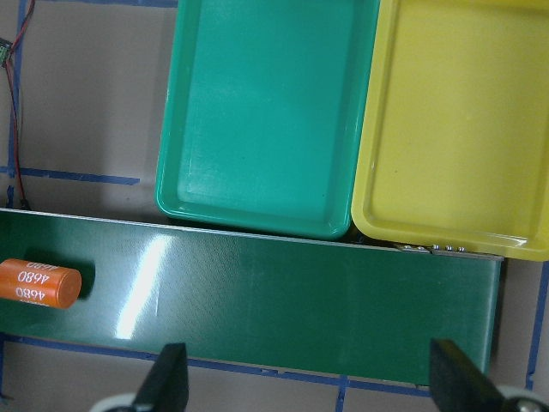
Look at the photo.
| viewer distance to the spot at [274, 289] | 46 cm |
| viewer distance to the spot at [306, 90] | 52 cm |
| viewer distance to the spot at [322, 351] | 46 cm |
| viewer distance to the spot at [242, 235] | 46 cm |
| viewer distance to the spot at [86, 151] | 55 cm |
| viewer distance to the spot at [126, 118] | 54 cm |
